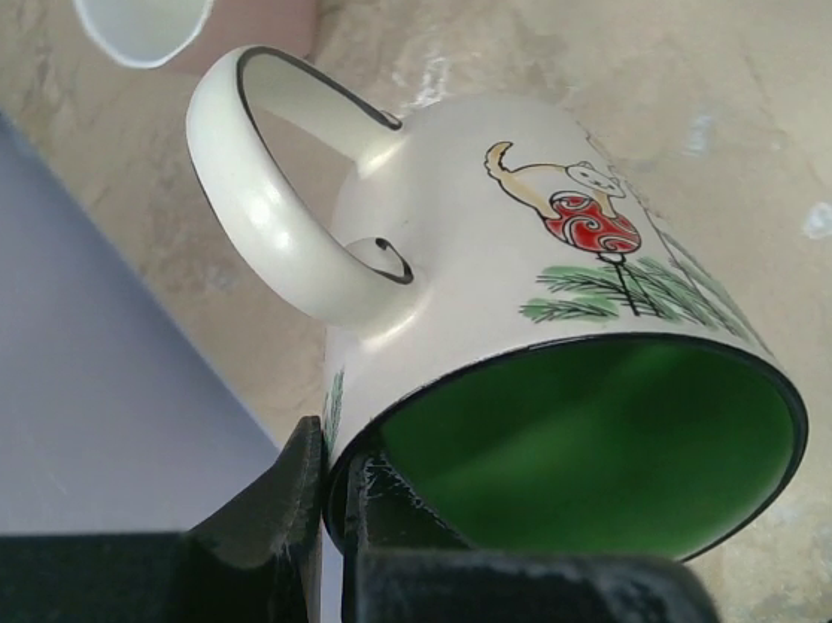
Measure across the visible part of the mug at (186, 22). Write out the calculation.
Actual size ≈ 12.0 cm
Edges: (81, 22), (316, 22)
Size in the image = 316 − 81 = 235 px
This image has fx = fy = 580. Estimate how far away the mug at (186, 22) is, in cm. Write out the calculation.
Distance from the camera = focal length × actual size ÷ size in the image = 580 × 12.0 ÷ 235 = 29.6 cm
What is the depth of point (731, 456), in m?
0.135
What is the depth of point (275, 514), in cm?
8.4
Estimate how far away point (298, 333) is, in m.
0.397
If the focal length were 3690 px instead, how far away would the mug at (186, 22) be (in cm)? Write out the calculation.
Distance from the camera = focal length × actual size ÷ size in the image = 3690 × 12.0 ÷ 235 = 188.4 cm
